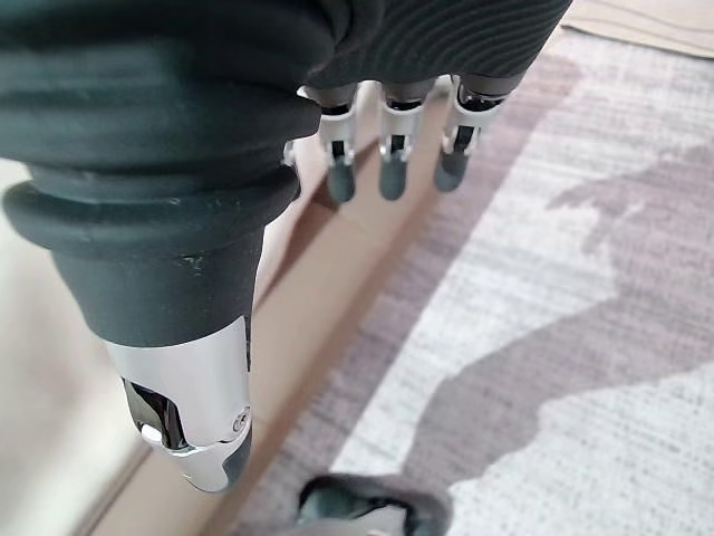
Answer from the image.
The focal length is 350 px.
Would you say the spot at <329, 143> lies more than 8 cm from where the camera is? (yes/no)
yes
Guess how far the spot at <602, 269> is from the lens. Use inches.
22.7 in.
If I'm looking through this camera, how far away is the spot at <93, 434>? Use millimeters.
Depth: 284 mm.
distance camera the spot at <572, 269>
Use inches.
Around 23.1 in.
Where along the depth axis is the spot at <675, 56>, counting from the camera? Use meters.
Its depth is about 0.702 m.
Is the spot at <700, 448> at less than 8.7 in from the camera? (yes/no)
no
